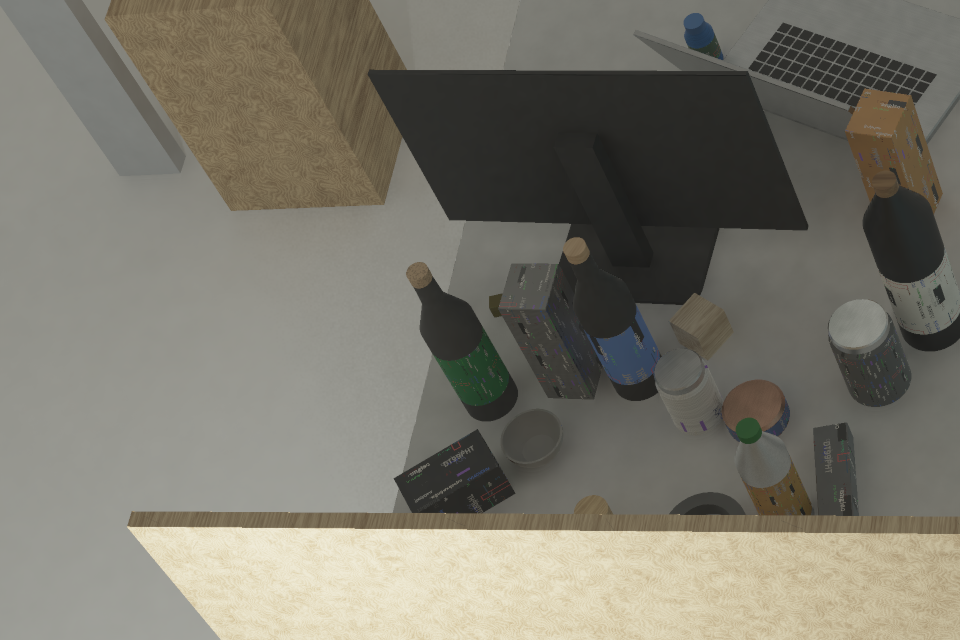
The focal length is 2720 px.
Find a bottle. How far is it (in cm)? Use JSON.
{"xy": [769, 472], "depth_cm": 332.2}
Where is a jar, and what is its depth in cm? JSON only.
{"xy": [869, 353], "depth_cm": 341.4}
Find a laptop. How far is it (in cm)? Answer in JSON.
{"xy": [839, 59], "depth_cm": 385.2}
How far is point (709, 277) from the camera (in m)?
3.72
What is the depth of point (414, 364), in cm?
495.2
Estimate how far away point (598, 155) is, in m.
3.57
